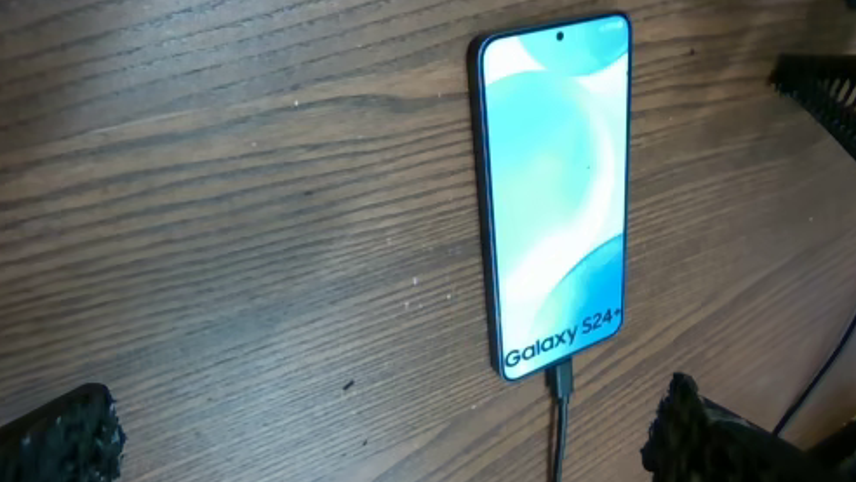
Input: Give the distance from the end effector fingertips to the phone near x=552, y=68. Tell me briefly.
Output: Distance from the fingertips to the phone near x=552, y=68: 6.5 inches.
